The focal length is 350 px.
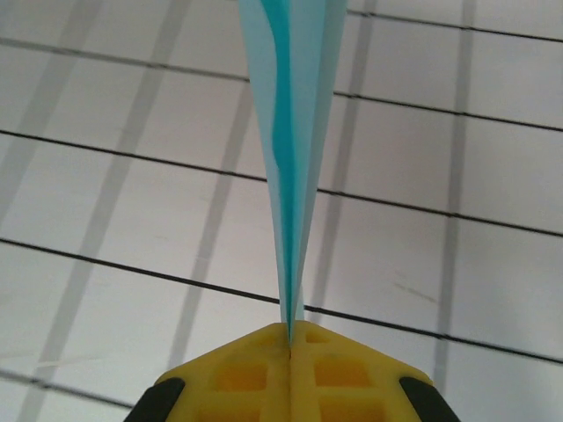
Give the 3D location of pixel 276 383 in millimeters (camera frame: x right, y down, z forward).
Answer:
(-1, 31, 62)

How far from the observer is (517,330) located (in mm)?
267

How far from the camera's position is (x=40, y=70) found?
0.350 m

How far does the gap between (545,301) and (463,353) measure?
81 millimetres

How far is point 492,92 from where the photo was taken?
32.7cm

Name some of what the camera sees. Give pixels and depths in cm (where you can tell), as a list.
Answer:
- paper plane [295, 132]
- white tiles [457, 264]: 28.3 cm

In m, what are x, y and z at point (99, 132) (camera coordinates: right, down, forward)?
(-0.172, -0.078, 0.328)

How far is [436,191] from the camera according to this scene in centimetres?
30.1

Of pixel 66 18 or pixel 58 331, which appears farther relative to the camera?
pixel 66 18

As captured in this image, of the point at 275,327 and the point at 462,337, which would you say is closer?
the point at 275,327

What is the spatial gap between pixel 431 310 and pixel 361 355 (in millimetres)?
231

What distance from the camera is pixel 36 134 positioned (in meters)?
0.330

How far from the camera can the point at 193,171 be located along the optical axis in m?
0.313

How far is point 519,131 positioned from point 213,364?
1.160 feet

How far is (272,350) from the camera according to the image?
0.075 m

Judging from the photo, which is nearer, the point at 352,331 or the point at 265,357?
the point at 265,357

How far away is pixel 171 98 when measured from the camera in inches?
13.22

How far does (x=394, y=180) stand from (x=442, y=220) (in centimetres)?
5.2
